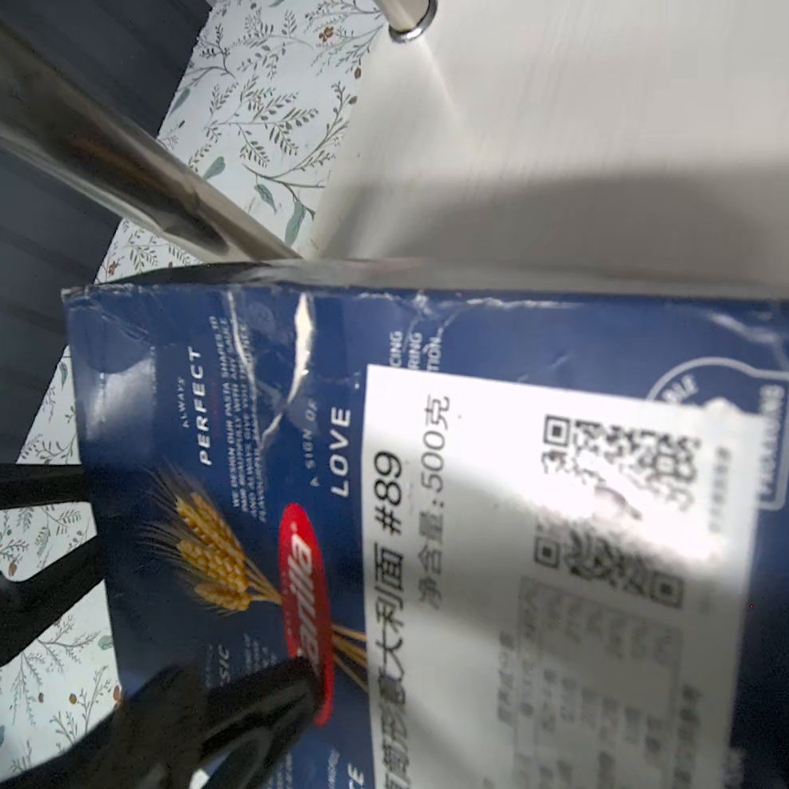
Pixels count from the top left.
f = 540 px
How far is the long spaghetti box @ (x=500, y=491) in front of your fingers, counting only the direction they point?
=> 0.5 centimetres
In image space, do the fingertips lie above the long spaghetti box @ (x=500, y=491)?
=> no
